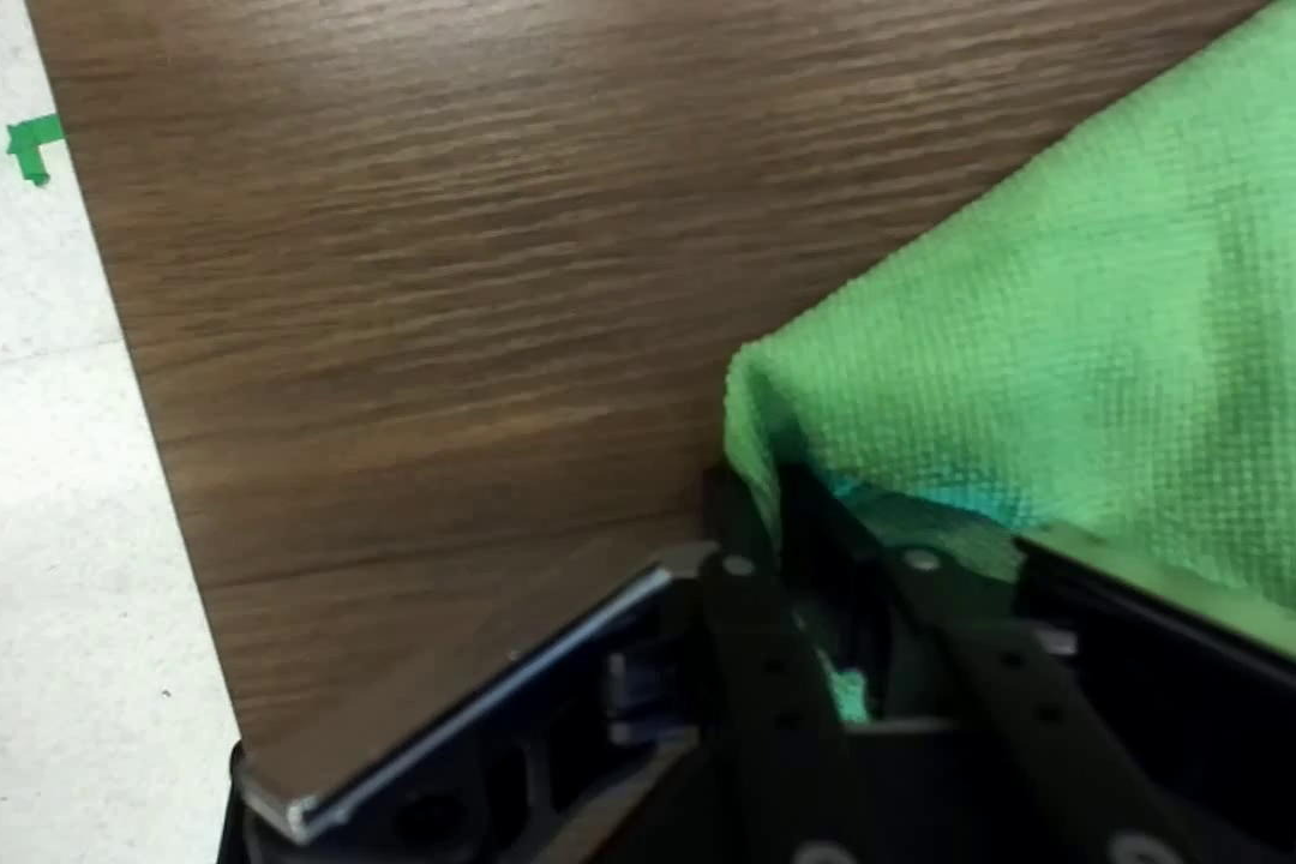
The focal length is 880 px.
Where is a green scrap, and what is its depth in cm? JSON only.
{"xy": [31, 133], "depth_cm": 83.1}
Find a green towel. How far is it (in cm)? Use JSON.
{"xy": [1103, 364], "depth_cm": 15.2}
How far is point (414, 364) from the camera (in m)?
0.17
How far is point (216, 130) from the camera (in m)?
0.16
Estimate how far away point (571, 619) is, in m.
0.11
